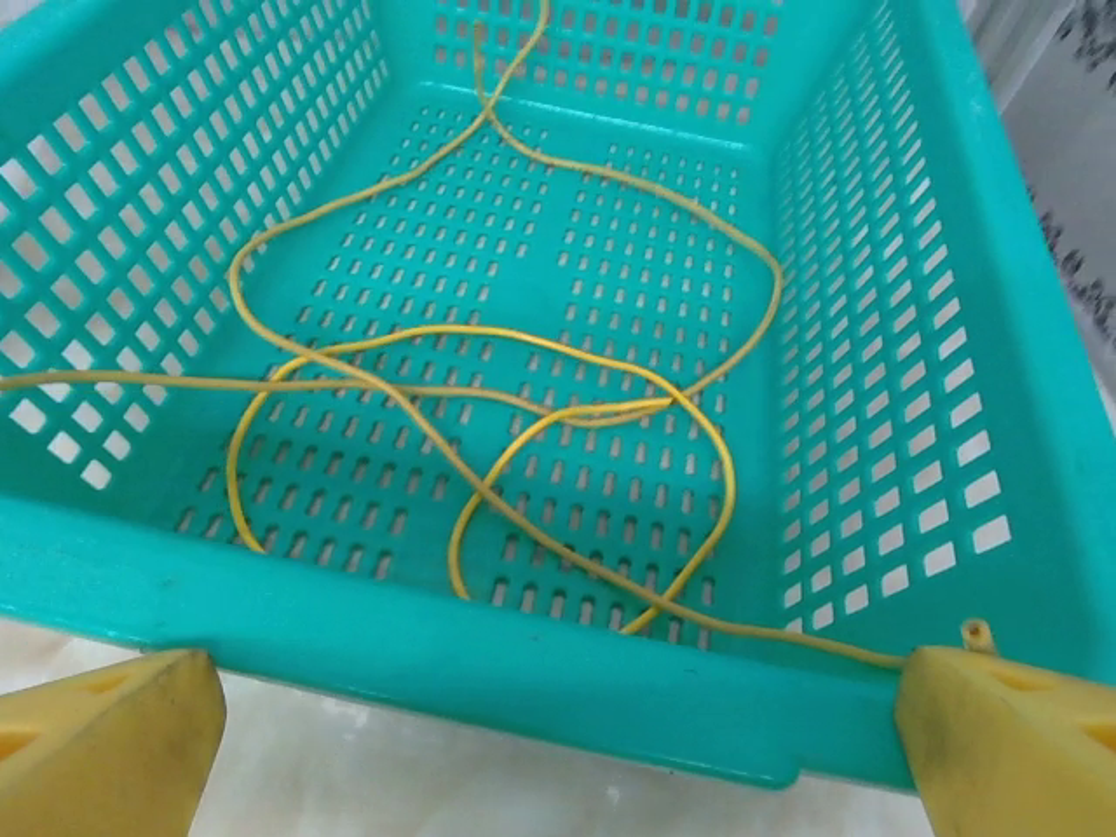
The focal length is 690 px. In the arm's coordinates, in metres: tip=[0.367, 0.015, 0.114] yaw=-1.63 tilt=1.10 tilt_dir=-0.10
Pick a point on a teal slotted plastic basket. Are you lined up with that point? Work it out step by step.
Teal slotted plastic basket: pixel (438, 647)
Spot straight below the gripper: (560, 692)
Offset right in the picture ~ -0.017 m
Offset up in the picture ~ 0.005 m
Picture right, in the arm's axes = (cos(yaw), sin(yaw)) = (cos(-1.63), sin(-1.63)) = (-0.059, -0.998)
Picture up, in the arm's axes = (-sin(yaw), cos(yaw)) = (0.998, -0.059)
Move = offset right * picture right + offset up * picture up = -0.017 * (-0.059, -0.998) + 0.005 * (0.998, -0.059) = (0.006, 0.017) m
Goal = tip + move = (0.367, 0.015) + (0.006, 0.017) = (0.373, 0.032) m
Distance to move = sqrt(0.006**2 + 0.017**2) = 0.018 m
Lined up (within 0.02 m)? 0.018 < 0.02, so yes
